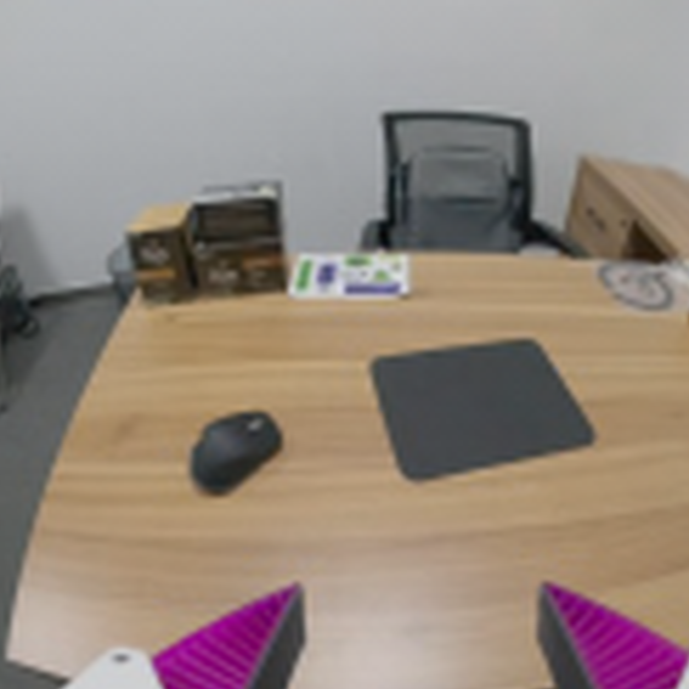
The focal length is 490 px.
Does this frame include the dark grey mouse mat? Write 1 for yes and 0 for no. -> 1
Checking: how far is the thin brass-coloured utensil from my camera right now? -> not in view
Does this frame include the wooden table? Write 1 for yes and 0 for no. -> 1
